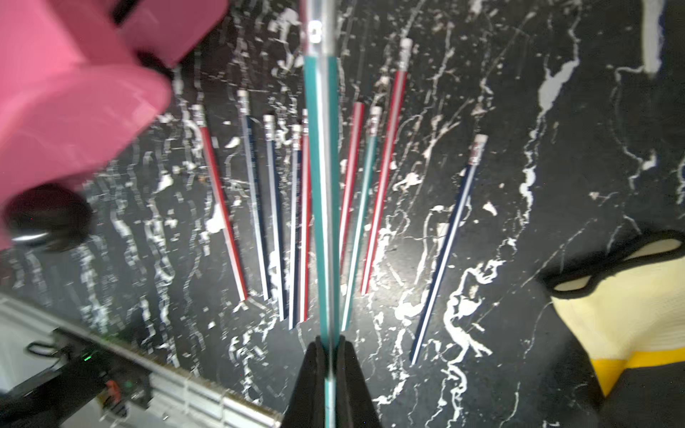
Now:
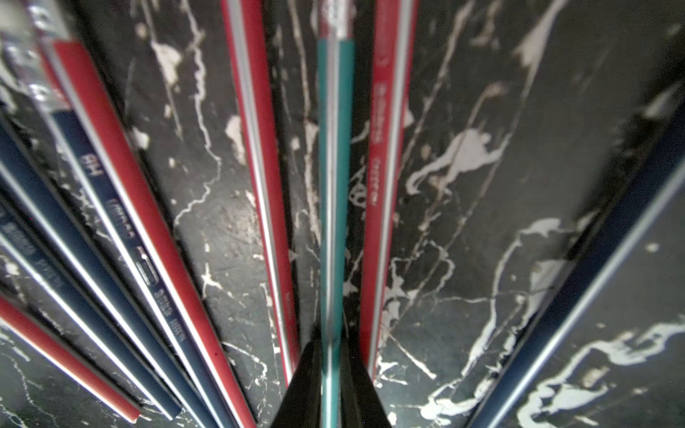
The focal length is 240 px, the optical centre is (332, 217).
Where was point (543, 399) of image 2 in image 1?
[454, 307]
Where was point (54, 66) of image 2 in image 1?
[303, 140]
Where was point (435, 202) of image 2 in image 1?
[402, 194]
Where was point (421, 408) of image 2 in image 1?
[395, 309]
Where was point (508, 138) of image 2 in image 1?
[423, 176]
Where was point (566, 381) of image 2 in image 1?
[462, 293]
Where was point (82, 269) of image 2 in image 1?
[272, 203]
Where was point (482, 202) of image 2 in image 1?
[417, 196]
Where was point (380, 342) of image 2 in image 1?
[379, 259]
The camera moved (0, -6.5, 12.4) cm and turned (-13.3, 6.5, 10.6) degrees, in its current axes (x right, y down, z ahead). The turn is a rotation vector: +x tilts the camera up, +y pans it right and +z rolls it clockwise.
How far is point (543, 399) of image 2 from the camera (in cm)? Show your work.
Match in image 1: (454, 307)
Lens distortion: small, but non-square pixels can throw off triangulation
Depth by eye ≈ 9.7 cm
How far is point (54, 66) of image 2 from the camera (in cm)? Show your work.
Match in image 1: (303, 140)
Lens distortion: small, but non-square pixels can throw off triangulation
Depth by eye ≈ 5.2 cm
